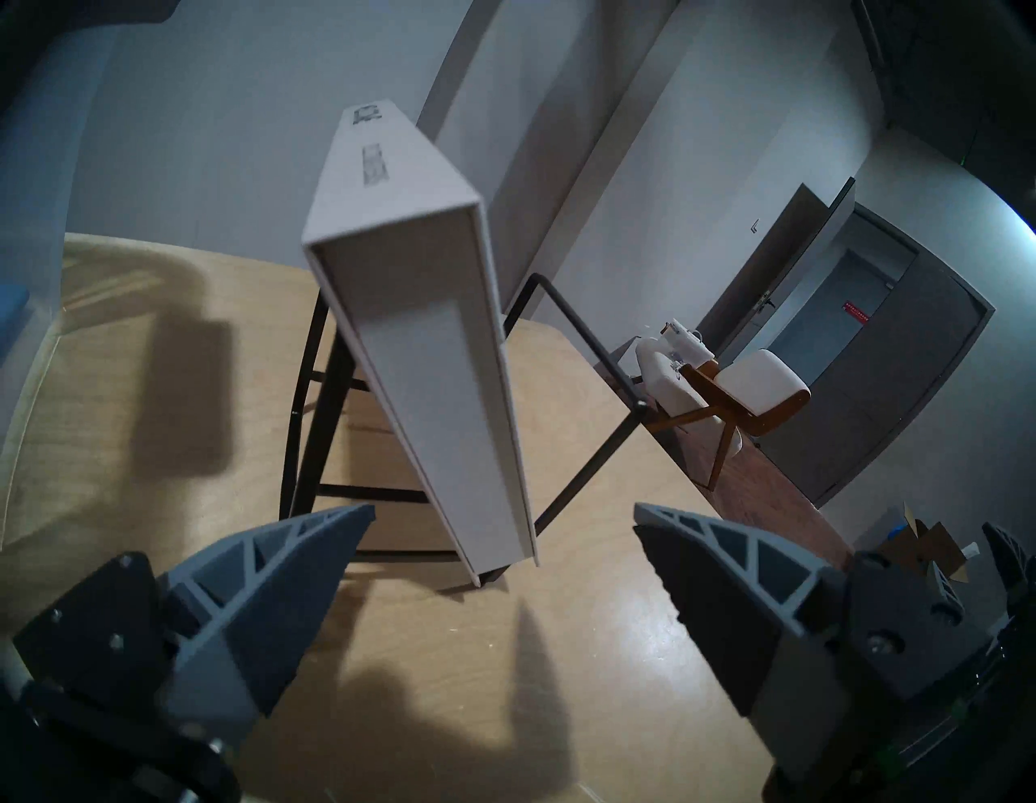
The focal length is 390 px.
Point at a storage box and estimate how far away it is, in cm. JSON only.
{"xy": [397, 235], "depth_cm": 6.7}
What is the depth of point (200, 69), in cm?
68.0
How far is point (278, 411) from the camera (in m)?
0.24
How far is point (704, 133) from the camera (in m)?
1.50
